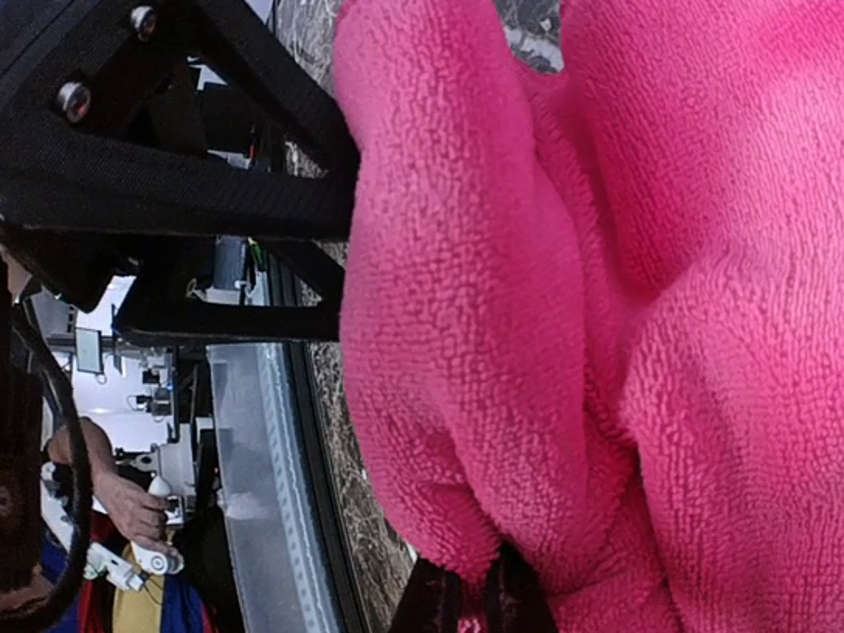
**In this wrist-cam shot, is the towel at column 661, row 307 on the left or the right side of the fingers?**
Confirmed: right.

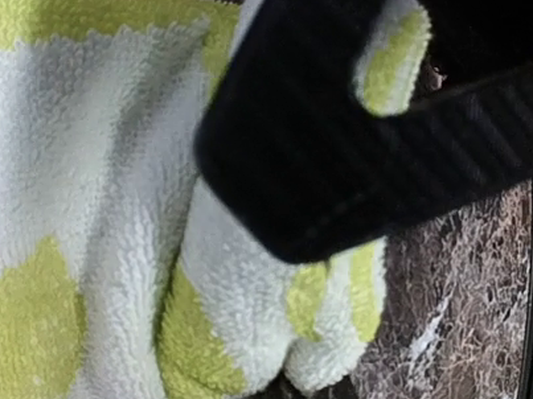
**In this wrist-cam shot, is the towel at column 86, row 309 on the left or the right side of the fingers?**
Confirmed: left.

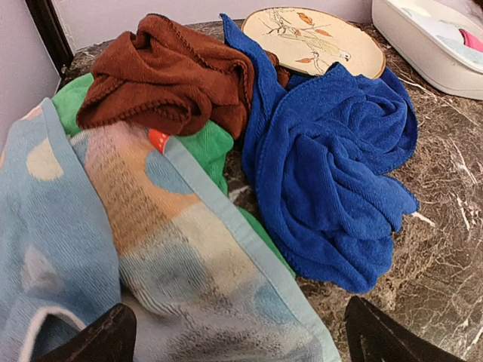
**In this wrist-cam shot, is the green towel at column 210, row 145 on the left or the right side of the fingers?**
Confirmed: left.

